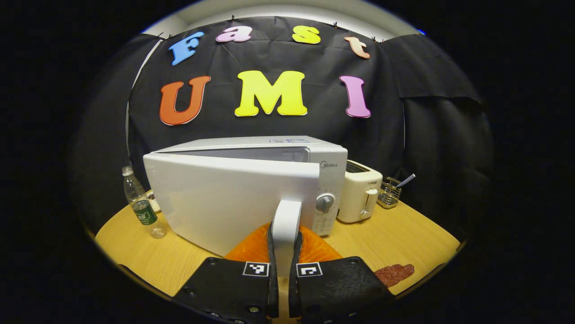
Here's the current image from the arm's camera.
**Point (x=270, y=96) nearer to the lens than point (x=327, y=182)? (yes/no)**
no

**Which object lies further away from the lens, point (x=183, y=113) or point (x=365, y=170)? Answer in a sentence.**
As for point (x=183, y=113) and point (x=365, y=170), the farther away is point (x=183, y=113).

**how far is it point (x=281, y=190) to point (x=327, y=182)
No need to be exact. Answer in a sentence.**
Point (x=281, y=190) and point (x=327, y=182) are 13 centimeters apart.

